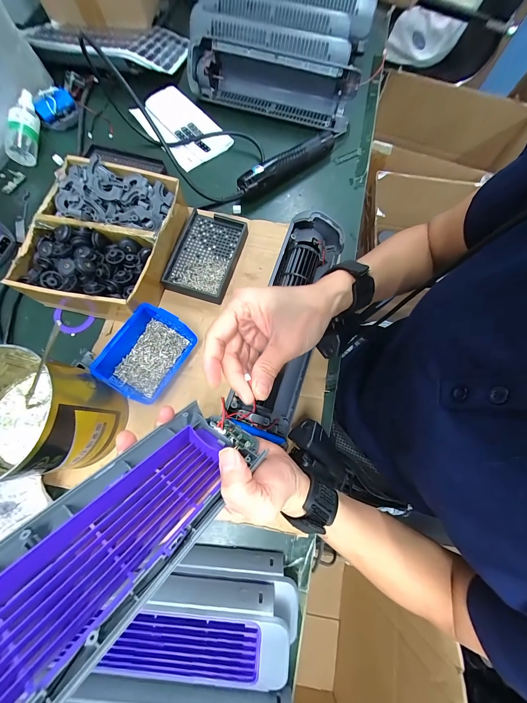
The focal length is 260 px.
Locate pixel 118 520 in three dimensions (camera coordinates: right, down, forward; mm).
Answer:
(-99, 115, 180)

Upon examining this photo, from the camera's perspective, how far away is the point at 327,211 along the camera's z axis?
1.478 feet

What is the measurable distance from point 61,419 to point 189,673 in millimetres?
272

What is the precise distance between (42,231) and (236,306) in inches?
13.16

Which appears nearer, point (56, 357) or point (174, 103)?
point (56, 357)

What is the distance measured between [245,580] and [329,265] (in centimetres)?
39.7

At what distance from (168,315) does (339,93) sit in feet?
1.880

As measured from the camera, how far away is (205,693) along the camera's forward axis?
0.240m

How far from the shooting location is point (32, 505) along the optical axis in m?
0.303

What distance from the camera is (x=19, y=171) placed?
458 millimetres

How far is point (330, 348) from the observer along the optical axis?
0.290m

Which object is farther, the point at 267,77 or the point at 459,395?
the point at 267,77

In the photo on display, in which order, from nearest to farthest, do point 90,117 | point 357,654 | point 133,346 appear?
point 133,346
point 90,117
point 357,654

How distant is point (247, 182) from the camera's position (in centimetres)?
42.6

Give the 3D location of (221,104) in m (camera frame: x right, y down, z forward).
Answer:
(-0.084, -0.490, 0.524)

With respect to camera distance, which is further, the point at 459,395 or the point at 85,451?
the point at 85,451

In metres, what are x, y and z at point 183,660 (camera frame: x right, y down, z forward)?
(-0.078, 0.300, 0.256)

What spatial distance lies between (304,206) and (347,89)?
0.292 meters

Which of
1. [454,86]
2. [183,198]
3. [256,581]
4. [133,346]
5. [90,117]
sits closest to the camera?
[256,581]

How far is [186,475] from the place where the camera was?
0.695 ft

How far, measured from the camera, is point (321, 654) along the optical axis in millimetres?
801

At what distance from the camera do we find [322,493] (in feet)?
0.769

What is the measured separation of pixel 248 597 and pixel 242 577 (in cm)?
2.0
